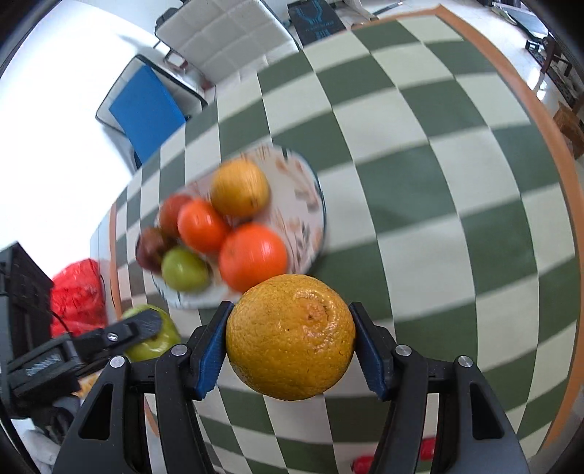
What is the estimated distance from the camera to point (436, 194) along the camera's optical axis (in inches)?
6.42

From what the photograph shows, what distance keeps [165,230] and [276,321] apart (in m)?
0.216

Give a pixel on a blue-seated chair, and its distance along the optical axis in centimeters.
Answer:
(146,106), 61.4 centimeters

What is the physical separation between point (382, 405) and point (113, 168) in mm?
1167

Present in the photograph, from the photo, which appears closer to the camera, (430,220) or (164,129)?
(430,220)

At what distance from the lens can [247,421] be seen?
23.5cm

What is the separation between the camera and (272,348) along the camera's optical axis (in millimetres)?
77

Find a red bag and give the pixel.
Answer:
(79,295)

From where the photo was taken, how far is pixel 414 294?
168 millimetres

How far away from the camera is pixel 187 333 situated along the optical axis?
28.8 centimetres

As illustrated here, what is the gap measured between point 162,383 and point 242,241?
13.5 cm

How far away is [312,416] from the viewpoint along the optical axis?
19.8 cm

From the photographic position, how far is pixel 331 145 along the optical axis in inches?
8.21

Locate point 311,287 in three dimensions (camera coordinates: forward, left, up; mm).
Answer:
(95, -9, -17)

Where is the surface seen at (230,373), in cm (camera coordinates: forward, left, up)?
(24.9, 7.7, -16.2)

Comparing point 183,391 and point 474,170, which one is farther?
point 474,170

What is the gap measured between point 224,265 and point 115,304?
46.6 centimetres

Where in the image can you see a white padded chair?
[226, 40]

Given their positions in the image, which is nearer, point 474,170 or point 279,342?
point 279,342

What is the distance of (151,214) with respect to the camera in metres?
0.348
